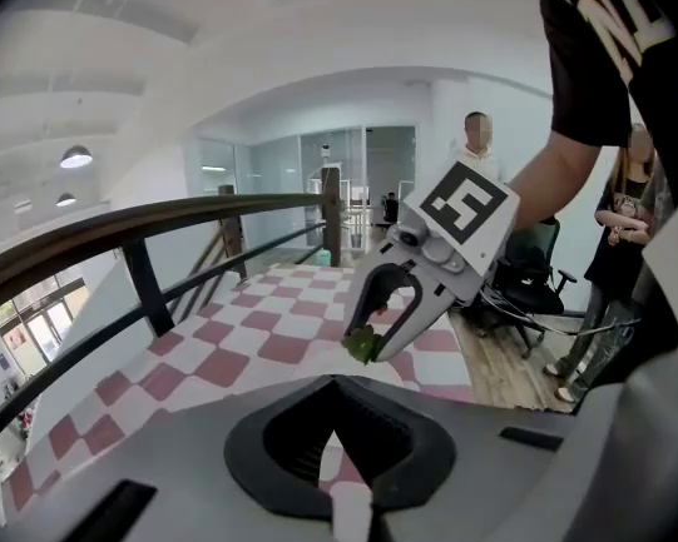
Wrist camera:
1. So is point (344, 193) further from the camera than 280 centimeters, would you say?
Yes
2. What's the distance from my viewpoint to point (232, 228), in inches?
90.3 inches
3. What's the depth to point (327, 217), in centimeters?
176.0 centimeters
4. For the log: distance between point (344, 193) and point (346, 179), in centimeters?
27.5 centimeters
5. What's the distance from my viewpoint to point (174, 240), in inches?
62.4 inches
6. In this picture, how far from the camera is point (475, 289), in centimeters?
13.1 centimeters
